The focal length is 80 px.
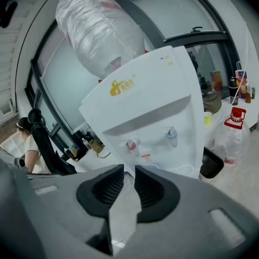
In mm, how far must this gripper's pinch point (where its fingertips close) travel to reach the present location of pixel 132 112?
108

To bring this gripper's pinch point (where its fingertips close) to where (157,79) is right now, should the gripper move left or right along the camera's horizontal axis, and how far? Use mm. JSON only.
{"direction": "right", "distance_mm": 62}

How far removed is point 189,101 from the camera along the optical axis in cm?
13.9

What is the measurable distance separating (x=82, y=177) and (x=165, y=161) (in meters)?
0.30

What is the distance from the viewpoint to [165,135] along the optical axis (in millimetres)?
221

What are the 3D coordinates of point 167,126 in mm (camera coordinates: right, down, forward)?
(107, -9, 204)

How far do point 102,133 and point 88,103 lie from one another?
0.10 meters

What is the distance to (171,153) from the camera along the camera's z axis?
248mm

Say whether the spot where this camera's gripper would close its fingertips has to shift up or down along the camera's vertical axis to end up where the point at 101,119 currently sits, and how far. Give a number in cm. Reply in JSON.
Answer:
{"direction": "up", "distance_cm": 7.7}

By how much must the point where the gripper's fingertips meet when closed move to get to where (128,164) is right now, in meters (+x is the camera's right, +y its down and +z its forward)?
(0.007, 0.088, 0.180)

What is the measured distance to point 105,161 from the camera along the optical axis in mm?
792

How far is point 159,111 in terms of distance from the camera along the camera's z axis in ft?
0.60

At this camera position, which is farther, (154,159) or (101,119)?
(154,159)

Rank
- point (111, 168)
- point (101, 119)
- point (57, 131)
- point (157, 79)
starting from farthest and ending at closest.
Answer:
point (57, 131) → point (101, 119) → point (157, 79) → point (111, 168)

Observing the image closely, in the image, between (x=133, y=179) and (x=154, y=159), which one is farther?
(x=133, y=179)

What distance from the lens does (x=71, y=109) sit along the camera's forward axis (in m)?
0.98

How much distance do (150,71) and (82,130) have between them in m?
1.59

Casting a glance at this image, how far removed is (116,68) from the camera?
0.19 meters

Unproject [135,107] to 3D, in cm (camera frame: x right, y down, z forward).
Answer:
(1.3, -4.6, 16.0)

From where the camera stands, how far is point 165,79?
0.393 ft

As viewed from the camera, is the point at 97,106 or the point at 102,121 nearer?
the point at 97,106

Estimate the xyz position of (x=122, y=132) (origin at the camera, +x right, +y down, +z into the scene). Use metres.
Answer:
(-0.024, 0.011, 0.245)

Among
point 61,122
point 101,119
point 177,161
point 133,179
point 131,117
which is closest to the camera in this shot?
point 131,117

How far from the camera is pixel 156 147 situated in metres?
0.25

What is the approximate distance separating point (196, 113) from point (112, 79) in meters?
0.20

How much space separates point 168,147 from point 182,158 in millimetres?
86

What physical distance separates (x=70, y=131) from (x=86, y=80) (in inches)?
36.77
